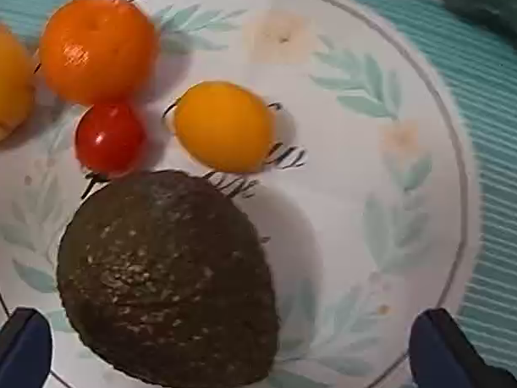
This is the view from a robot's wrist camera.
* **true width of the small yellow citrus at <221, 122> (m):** 0.04
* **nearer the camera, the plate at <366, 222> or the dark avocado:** dark avocado
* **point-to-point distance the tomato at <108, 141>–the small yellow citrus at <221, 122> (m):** 0.04
